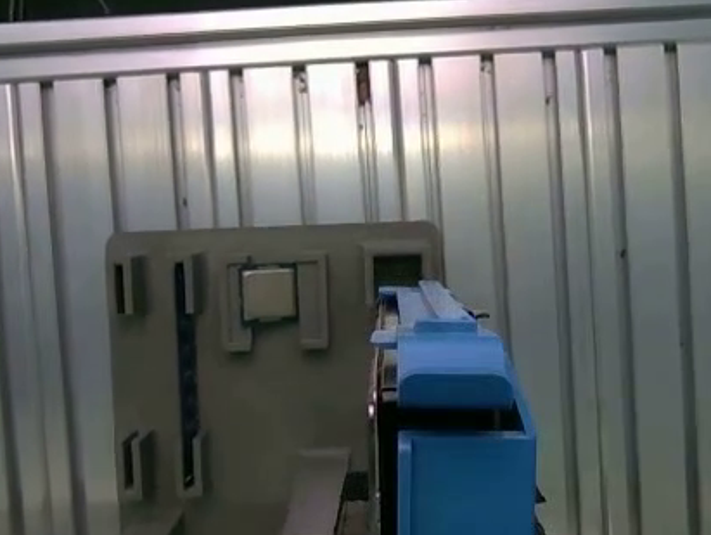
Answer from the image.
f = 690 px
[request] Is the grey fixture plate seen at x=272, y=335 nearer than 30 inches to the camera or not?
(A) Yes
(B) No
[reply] (A) Yes
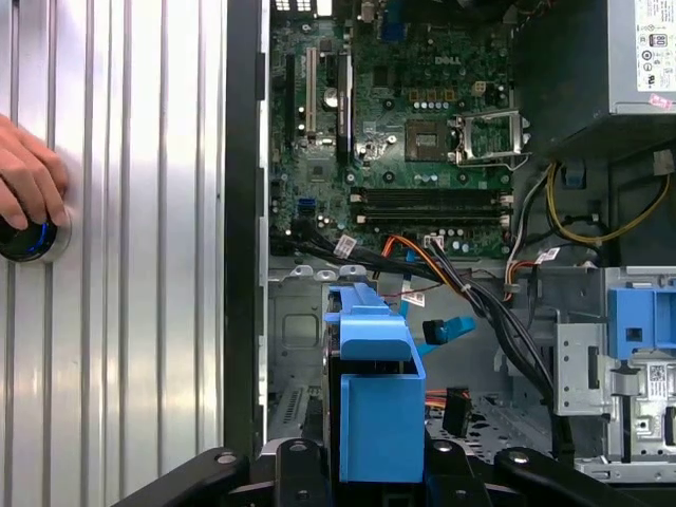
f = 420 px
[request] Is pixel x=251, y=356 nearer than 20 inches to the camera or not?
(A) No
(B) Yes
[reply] (B) Yes
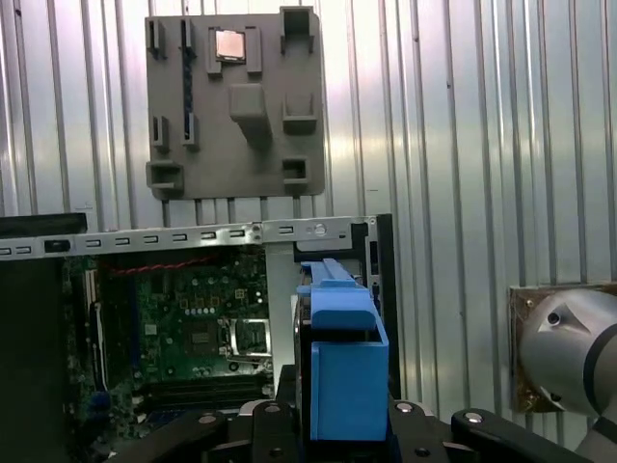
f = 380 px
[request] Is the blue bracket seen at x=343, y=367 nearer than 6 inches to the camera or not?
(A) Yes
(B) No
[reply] (A) Yes
